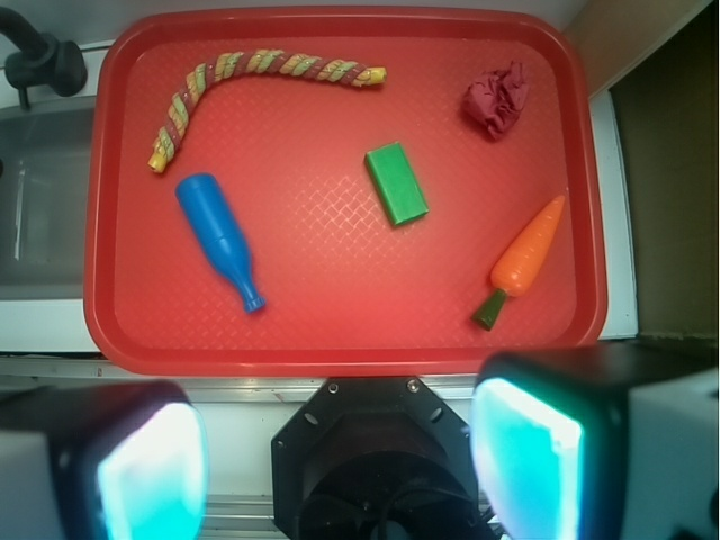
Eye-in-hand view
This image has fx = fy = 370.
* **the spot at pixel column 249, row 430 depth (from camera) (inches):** 11
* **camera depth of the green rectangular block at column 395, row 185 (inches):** 11
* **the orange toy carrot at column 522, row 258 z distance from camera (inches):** 11
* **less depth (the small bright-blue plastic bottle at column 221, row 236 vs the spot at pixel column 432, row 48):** small bright-blue plastic bottle at column 221, row 236
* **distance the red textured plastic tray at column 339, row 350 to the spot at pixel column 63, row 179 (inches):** 11
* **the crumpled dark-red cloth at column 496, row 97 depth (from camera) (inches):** 11
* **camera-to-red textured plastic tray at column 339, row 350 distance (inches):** 11
